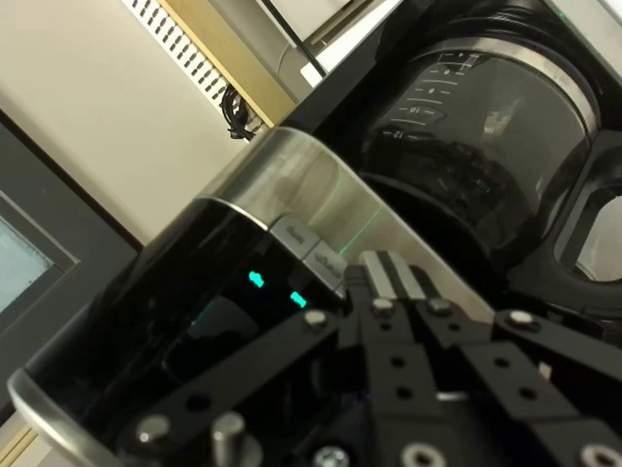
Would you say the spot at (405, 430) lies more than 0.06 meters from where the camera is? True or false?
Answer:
True
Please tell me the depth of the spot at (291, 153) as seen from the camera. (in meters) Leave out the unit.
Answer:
0.193
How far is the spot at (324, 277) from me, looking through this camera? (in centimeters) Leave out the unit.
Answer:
17.0
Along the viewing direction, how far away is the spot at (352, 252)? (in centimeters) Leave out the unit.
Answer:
18.0
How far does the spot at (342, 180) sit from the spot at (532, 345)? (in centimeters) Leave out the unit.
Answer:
9.7
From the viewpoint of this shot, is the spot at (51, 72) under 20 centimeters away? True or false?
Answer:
False
